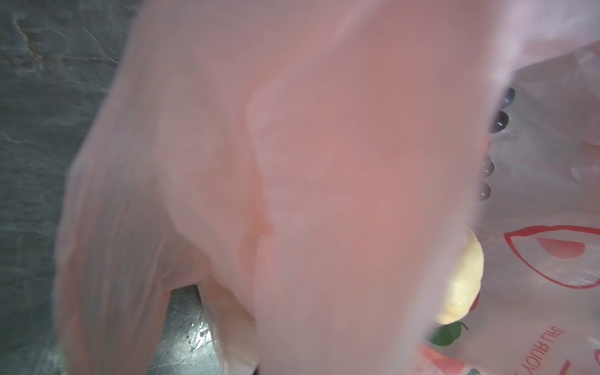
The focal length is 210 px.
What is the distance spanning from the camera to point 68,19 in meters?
0.092

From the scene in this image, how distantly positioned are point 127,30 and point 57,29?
2.5 cm

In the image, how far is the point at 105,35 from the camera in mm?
98

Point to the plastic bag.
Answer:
[324, 194]

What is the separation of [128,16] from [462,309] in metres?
0.241

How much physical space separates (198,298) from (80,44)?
0.125m

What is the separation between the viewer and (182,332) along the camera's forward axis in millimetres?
107

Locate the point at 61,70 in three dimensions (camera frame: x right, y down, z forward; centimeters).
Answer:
(-10.3, -4.4, 9.0)

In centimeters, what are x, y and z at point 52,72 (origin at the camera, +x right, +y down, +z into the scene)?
(-10.5, -4.2, 8.9)

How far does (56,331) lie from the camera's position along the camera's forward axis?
0.087 m

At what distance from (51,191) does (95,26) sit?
2.82 inches

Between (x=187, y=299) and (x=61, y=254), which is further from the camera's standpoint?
(x=187, y=299)

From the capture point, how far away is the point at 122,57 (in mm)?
101

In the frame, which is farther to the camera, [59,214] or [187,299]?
[187,299]

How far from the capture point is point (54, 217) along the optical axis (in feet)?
0.287

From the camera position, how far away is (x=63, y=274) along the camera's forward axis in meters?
0.088

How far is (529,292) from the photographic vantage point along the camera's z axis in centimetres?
15.8
